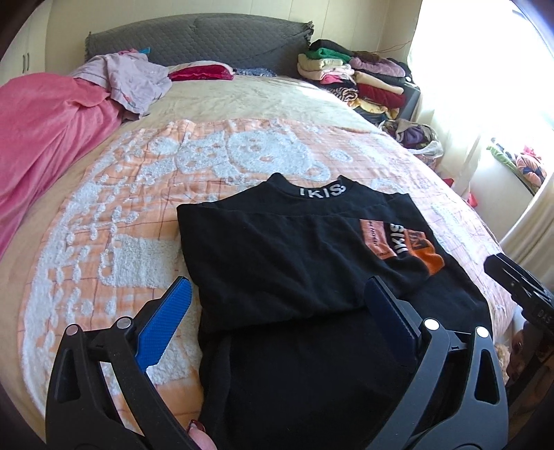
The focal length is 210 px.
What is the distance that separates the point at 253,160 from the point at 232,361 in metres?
0.34

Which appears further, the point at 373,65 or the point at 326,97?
the point at 373,65

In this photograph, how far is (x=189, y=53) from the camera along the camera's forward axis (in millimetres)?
1292

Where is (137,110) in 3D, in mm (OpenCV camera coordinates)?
(-456, -363, 522)

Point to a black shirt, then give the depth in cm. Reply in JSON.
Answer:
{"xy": [277, 249], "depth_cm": 22.1}

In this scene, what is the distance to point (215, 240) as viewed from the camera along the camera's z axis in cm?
21.9

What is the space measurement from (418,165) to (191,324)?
728mm

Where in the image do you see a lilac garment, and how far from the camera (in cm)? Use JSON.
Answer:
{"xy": [132, 76], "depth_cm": 56.1}

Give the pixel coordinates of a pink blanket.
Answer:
(42, 128)

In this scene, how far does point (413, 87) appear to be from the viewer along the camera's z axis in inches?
53.70

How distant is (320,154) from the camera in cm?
47.2

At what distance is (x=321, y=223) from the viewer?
0.900 ft

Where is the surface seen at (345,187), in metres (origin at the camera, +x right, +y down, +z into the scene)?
(0.119, -0.058, 0.356)

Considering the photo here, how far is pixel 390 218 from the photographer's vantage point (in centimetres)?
31.9

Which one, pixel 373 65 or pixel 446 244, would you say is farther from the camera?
pixel 373 65

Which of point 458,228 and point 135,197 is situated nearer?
point 135,197

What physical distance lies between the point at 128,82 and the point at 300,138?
68.6 centimetres

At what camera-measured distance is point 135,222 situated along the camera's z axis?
24.2 cm

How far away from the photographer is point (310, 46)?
1.45 m

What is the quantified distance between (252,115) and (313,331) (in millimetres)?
629
